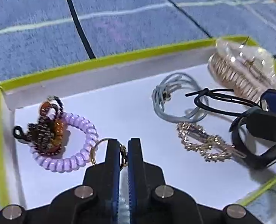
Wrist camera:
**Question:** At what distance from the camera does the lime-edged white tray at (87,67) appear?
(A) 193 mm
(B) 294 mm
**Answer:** (A)

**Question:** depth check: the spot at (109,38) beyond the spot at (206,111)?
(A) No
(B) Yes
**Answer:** (B)

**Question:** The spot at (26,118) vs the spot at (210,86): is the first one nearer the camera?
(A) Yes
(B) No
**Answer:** (A)

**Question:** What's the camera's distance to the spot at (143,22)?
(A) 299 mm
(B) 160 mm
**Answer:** (A)

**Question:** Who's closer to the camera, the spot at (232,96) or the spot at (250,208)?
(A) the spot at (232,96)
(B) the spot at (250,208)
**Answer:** (B)

